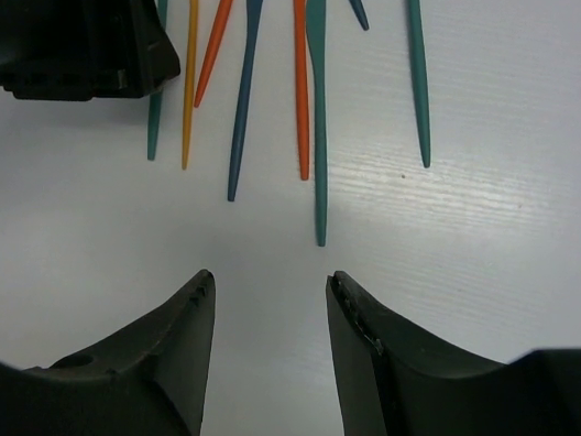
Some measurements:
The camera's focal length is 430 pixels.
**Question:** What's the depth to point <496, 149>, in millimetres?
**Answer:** Roughly 288 millimetres.

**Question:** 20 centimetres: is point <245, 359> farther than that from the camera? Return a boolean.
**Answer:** true

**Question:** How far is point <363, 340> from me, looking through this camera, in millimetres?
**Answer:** It's about 87 millimetres away.

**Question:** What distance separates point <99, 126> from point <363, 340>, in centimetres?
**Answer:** Around 28.8 centimetres.

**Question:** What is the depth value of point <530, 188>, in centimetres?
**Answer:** Point <530, 188> sits about 28.7 centimetres away.

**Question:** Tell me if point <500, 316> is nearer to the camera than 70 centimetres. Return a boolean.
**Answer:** true

